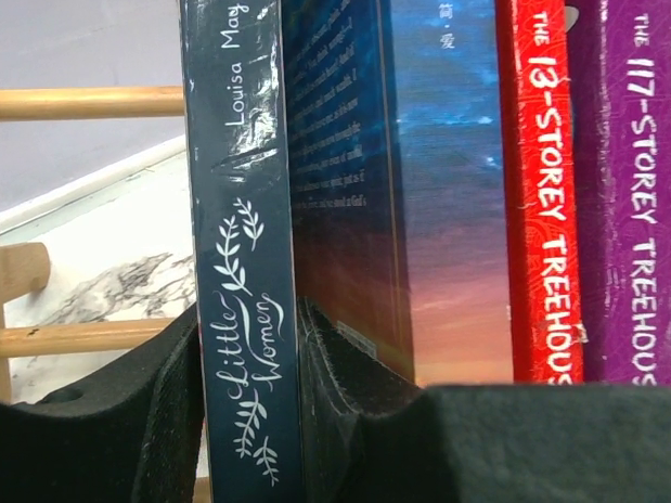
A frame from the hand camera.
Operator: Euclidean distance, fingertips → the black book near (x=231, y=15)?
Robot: 0.085 m
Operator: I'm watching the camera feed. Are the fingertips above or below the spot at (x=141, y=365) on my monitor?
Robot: above
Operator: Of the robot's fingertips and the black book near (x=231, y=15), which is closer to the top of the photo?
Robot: the black book near (x=231, y=15)
